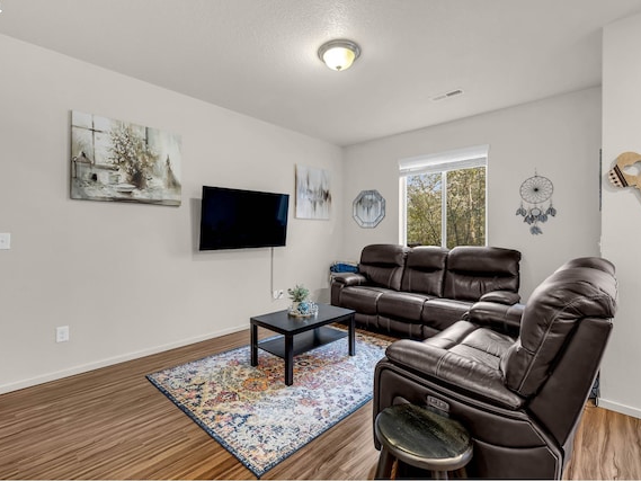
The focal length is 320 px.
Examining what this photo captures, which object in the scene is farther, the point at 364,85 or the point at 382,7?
the point at 364,85

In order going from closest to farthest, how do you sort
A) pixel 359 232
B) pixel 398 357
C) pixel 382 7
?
pixel 398 357 → pixel 382 7 → pixel 359 232

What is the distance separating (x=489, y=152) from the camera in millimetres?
3981

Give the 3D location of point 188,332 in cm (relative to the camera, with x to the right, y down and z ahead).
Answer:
(-143, 100, 344)

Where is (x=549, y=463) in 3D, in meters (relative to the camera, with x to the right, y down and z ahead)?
(0.86, 0.84, 1.24)

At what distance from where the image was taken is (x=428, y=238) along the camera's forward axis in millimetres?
4647

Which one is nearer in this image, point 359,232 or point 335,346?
point 335,346

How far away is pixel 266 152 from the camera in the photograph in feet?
13.8

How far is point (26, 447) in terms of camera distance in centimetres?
176

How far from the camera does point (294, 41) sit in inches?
95.1

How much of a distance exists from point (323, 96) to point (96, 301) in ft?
9.67

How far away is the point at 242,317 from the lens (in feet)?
13.0

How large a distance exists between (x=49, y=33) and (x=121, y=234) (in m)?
1.60

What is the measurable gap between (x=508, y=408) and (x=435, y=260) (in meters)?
2.83

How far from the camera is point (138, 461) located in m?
1.68

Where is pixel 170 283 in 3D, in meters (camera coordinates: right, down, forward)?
(-1.55, 0.44, 3.29)

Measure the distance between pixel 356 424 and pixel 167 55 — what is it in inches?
123

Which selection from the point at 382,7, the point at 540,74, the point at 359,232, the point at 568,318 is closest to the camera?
the point at 568,318

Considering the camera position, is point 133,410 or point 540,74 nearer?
point 133,410

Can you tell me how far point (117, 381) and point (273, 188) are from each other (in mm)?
2702

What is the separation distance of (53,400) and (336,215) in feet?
13.4

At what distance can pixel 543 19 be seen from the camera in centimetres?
224

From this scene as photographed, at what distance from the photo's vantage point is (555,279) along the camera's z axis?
4.78 feet
